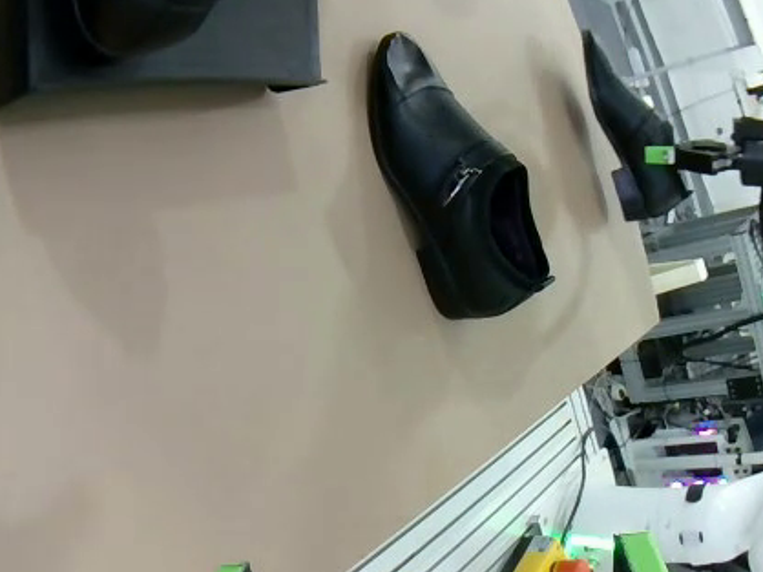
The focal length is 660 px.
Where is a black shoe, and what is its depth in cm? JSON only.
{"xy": [459, 185], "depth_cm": 52.5}
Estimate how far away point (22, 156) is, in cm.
32.2
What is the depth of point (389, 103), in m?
0.540
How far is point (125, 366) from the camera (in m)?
0.370
